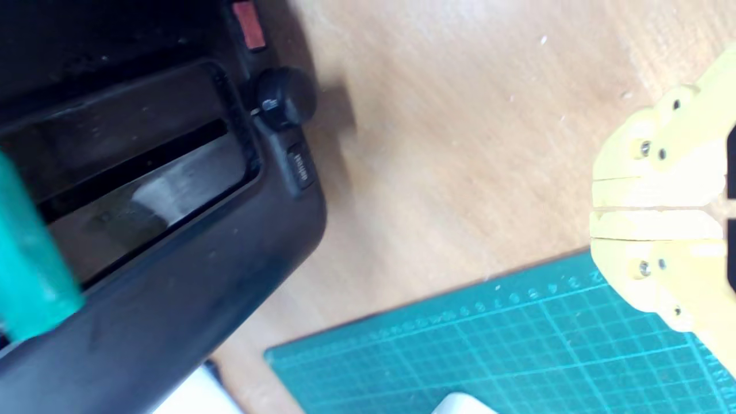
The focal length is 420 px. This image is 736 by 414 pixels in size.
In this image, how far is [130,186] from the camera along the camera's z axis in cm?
20.9

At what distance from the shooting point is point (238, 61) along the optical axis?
0.873 feet

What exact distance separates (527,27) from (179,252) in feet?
0.754

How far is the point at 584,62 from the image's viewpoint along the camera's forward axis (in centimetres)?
24.3

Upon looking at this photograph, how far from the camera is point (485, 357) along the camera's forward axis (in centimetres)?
37.0

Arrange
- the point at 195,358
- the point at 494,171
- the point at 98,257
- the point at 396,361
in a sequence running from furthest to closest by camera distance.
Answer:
the point at 396,361 > the point at 494,171 > the point at 195,358 > the point at 98,257

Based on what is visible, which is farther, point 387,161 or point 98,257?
point 387,161

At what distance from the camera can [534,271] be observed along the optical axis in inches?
12.26

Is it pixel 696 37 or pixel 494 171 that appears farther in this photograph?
pixel 494 171

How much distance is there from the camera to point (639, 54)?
0.751 feet

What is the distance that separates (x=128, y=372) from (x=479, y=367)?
28.4 centimetres

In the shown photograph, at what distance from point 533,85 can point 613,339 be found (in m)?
0.188

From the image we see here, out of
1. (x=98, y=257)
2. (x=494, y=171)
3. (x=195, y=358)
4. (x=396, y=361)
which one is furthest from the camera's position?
(x=396, y=361)

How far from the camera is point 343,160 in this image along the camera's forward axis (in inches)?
13.84

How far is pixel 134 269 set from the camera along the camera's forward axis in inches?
8.02

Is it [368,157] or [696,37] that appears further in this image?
[368,157]

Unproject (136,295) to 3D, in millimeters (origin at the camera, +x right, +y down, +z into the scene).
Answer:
(-103, 38, 204)

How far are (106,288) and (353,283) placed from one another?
0.246 meters

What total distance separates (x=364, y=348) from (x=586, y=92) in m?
0.308

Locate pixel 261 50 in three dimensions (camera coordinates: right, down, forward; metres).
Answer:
(-0.060, -0.105, 0.279)

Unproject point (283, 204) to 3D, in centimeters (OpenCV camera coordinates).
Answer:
(-4.9, -0.6, 28.9)

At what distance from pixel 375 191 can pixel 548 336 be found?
17.3cm

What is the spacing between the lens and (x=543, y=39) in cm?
24.8
